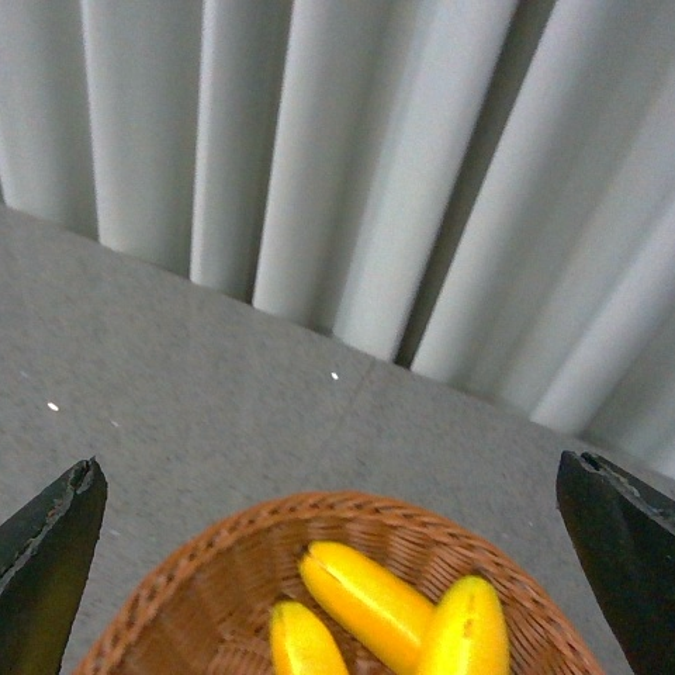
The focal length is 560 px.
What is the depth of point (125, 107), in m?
0.513
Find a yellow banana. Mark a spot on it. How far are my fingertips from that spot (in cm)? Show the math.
Where the fingertips would meet: pixel (313, 469), depth ≈ 10.0 cm
Yellow banana: pixel (363, 596), depth ≈ 30.4 cm
Ahead = object depth − fingertip depth = 30.4 − 10.0 = 20.4 cm
Right of the fingertips ≈ 4.3 cm
Down from the fingertips ≈ 11.5 cm
Straight-line distance = √(ahead² + right² + down²) = √(20.4² + 4.3² + 11.5²) = 23.8 cm
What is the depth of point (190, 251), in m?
0.620
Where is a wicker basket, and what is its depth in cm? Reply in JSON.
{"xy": [194, 618], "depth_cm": 30.0}
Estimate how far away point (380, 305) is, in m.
0.513
